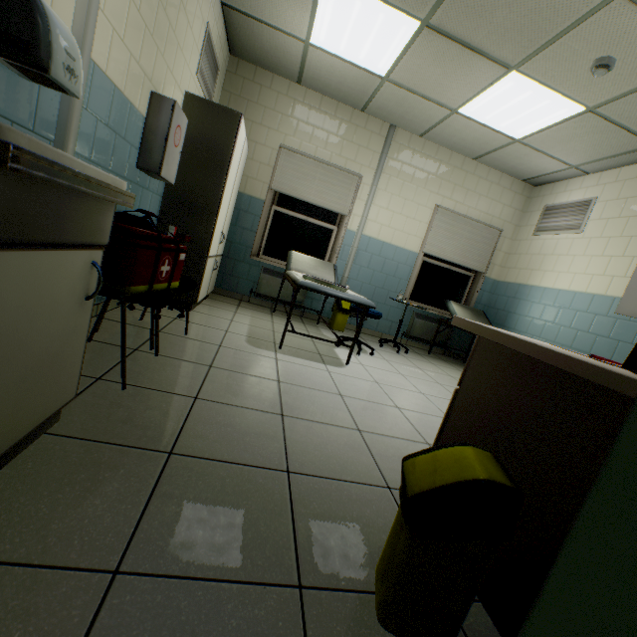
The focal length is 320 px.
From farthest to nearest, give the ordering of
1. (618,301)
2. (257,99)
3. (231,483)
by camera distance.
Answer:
(257,99) → (618,301) → (231,483)

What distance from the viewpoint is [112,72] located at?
1.94 m

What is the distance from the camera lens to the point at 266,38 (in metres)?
3.82

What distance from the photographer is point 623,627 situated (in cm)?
51

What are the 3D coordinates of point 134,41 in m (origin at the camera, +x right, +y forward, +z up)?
(-1.20, 2.08, 1.81)

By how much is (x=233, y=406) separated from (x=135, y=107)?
2.26 m

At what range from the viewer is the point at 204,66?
3500mm

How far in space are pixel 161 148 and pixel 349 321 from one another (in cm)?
376

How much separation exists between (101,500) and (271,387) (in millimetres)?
1273

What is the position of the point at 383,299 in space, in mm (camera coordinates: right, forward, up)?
(1137, 5555, 338)

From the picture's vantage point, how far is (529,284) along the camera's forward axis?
16.8 feet

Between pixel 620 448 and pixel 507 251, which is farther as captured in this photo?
pixel 507 251

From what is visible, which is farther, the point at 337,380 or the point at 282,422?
the point at 337,380

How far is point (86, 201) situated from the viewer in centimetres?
99

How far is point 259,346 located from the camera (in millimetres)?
3057

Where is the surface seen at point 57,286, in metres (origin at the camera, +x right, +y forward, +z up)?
(-0.80, 0.98, 0.10)

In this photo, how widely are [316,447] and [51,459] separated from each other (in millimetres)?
1091

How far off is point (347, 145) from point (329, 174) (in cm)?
52

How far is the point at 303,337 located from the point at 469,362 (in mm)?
2742

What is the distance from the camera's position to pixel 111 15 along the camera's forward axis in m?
1.80

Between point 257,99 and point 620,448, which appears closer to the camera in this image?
point 620,448

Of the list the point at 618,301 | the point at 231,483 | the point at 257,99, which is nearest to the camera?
the point at 231,483

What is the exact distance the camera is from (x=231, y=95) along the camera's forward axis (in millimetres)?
4535
